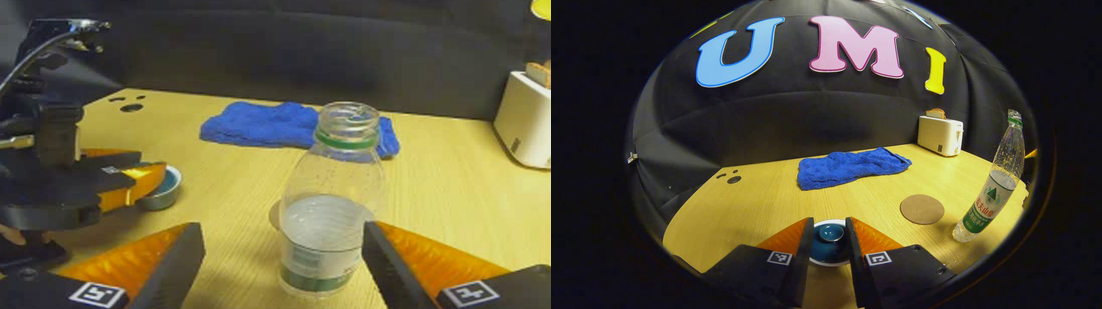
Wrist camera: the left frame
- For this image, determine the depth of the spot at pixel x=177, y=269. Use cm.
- I'd estimate 11.3cm.
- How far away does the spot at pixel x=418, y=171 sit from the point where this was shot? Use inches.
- The depth is 18.3in.
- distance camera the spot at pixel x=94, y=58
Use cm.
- The depth is 64.6cm.
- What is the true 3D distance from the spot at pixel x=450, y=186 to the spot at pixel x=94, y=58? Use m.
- approx 0.850m
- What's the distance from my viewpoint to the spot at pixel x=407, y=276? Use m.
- 0.094m from the camera.
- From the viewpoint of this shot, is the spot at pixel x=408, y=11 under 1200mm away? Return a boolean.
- True
